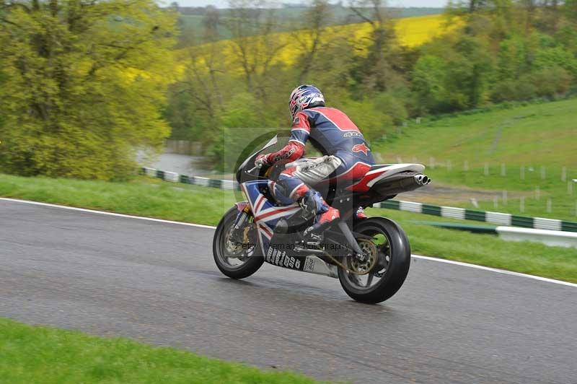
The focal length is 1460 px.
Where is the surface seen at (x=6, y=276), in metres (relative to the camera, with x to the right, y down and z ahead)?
(-2.59, 0.77, 13.43)

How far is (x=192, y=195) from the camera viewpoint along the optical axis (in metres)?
31.0

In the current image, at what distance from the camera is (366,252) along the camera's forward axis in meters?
12.9

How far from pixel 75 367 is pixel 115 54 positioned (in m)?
51.8

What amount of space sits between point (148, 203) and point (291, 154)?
1282cm

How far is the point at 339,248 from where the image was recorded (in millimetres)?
13125

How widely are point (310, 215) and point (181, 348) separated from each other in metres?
3.76

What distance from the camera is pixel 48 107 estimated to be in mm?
57906

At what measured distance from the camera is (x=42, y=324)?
10.6 metres

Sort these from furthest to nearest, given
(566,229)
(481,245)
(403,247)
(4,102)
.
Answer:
1. (4,102)
2. (566,229)
3. (481,245)
4. (403,247)

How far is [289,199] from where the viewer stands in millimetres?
13867

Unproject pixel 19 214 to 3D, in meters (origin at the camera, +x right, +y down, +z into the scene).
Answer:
(-4.13, 0.35, 22.41)

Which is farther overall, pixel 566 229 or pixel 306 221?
pixel 566 229

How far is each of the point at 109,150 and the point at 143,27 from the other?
5.30 m

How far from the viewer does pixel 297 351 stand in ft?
32.3

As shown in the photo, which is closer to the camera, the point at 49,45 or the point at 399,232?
the point at 399,232

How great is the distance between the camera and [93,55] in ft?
193

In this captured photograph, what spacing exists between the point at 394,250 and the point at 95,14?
47.8 meters

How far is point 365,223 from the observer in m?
13.0

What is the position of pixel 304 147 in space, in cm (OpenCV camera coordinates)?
(14, -40, 1324)

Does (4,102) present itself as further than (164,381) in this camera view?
Yes

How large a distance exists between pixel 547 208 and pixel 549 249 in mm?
32238

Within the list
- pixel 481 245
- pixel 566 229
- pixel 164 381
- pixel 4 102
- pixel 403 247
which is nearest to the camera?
pixel 164 381
